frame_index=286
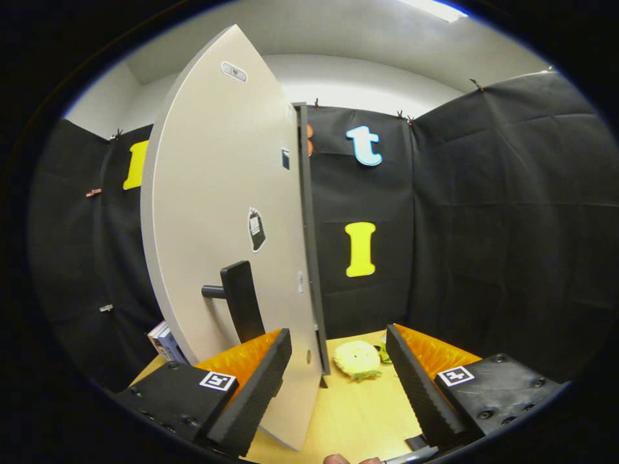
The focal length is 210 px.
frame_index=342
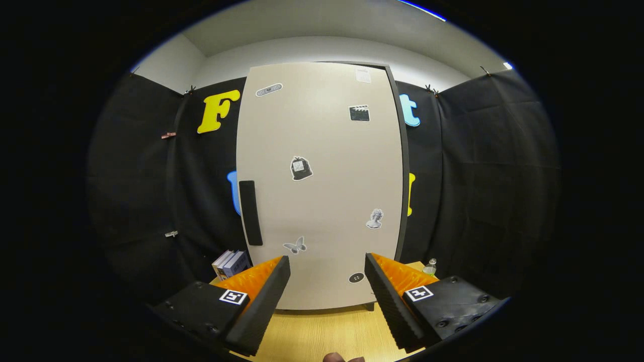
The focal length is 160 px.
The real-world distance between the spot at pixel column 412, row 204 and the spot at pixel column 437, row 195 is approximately 8.0 inches.
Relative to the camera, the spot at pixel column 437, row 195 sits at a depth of 34.8 inches.
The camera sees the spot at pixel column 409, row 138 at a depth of 33.5 inches.
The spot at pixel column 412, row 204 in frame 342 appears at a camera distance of 35.1 inches.
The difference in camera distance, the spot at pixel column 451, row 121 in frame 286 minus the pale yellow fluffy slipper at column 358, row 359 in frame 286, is 6.2 inches.
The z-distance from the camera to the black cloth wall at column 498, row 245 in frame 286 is 22.4 inches.
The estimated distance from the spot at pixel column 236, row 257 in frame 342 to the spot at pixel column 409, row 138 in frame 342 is 43.3 inches.
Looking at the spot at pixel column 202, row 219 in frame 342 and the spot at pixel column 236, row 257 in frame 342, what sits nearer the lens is the spot at pixel column 236, row 257 in frame 342.
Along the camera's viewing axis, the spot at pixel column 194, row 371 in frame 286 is 2.5 inches out.
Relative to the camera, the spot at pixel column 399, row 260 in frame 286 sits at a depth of 39.9 inches.
